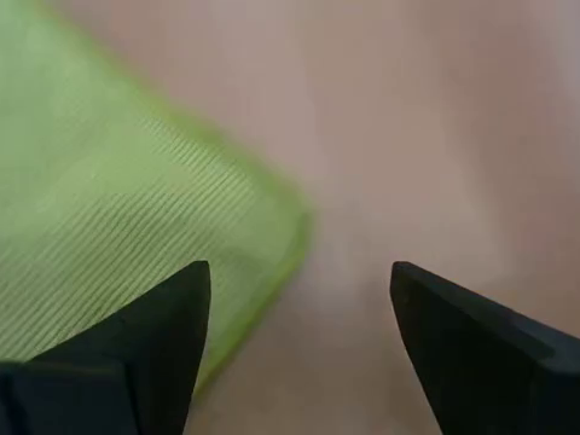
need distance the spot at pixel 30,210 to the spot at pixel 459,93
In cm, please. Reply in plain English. The straight-line distance between the spot at pixel 30,210 and the spot at pixel 459,93 is 15.6cm.
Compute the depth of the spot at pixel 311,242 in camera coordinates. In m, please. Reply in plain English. Looking through the camera, the spot at pixel 311,242 is about 0.130m away.
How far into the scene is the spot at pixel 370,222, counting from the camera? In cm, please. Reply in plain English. The distance from the camera to the spot at pixel 370,222 is 13.4cm.
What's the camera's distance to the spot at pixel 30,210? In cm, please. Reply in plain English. Looking through the camera, the spot at pixel 30,210 is about 12.4cm away.
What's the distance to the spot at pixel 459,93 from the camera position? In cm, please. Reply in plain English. The spot at pixel 459,93 lies at roughly 15.0cm from the camera.
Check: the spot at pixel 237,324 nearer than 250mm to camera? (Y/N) Y
